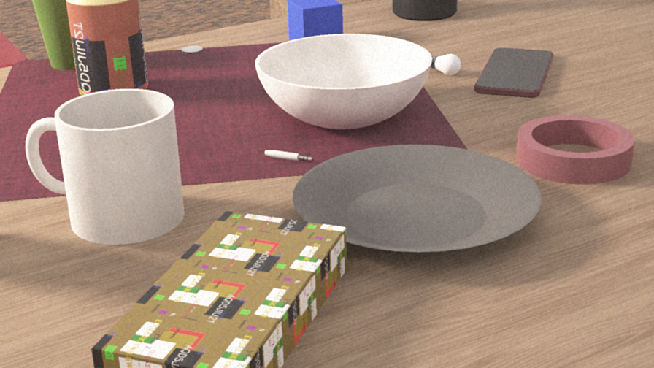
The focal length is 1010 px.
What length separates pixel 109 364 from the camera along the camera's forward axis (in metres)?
0.588

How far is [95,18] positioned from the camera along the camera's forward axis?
40.35 inches

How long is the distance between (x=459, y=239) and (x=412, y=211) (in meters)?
0.058

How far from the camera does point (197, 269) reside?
26.26 inches

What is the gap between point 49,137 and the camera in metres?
0.980

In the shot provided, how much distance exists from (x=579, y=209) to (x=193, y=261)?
0.322 meters

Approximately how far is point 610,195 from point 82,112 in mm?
436

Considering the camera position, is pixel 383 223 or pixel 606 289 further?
pixel 383 223

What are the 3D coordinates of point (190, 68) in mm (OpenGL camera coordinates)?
(-158, 134, -1162)

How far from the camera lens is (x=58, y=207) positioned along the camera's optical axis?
0.839 m

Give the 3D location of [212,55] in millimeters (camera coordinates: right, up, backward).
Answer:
(-138, 154, -1205)

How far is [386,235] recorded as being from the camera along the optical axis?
30.24 inches

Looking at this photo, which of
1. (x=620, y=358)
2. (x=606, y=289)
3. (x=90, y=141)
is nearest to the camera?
(x=620, y=358)

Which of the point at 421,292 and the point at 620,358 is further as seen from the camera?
the point at 421,292

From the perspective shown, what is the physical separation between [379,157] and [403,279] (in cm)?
17.8

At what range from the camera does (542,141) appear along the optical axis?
3.021ft

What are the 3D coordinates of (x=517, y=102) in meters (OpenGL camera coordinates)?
(0.196, 0.083, -1.031)

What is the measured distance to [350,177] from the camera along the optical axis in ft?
2.780

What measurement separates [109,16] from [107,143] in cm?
32.4

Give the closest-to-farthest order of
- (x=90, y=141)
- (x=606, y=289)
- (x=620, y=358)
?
(x=620, y=358) → (x=606, y=289) → (x=90, y=141)

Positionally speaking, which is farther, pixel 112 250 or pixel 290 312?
pixel 112 250

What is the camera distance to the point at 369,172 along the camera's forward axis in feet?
2.809
